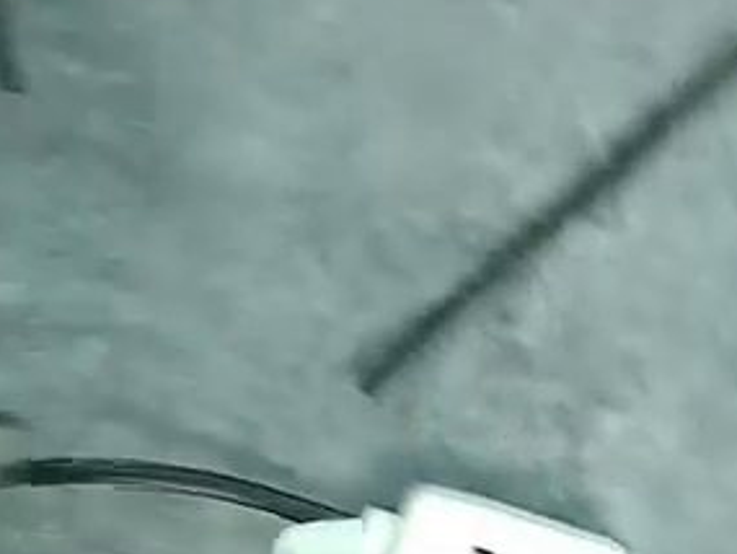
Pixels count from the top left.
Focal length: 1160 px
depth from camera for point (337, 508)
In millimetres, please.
The camera is 253 millimetres from point (337, 508).

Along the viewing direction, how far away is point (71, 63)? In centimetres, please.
26.4 centimetres from the camera.

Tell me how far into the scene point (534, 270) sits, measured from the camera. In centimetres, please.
25.0 centimetres from the camera.

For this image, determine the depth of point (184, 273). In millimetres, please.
I'd say 258 millimetres.

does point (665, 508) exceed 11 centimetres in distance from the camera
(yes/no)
yes

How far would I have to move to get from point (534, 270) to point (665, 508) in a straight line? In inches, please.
2.3 inches or so.

